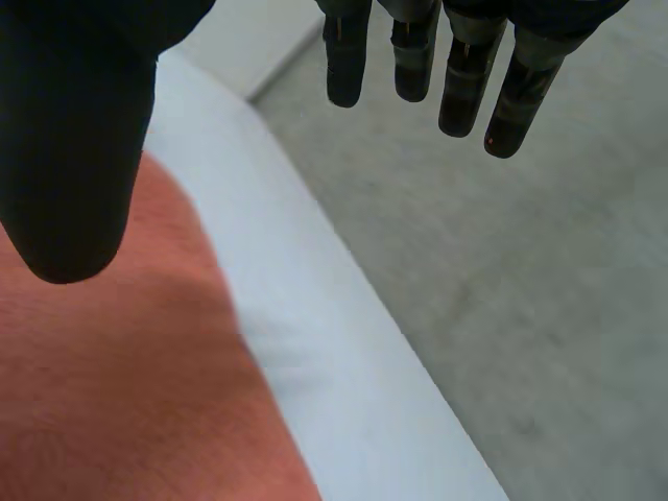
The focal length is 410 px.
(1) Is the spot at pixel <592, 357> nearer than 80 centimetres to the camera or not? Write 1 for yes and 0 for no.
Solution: 1
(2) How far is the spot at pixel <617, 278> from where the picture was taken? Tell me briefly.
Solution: The spot at pixel <617, 278> has a depth from the camera of 50.7 centimetres.
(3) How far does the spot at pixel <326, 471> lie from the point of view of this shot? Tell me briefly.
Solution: From the lens, the spot at pixel <326, 471> is about 32.2 centimetres away.
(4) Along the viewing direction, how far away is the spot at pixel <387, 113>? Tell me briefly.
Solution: The estimated depth of the spot at pixel <387, 113> from the camera is 71.8 centimetres.
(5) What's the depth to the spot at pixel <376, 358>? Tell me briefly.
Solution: The spot at pixel <376, 358> sits 50.3 centimetres from the camera.
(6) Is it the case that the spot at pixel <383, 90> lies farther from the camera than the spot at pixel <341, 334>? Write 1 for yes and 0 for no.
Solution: 1
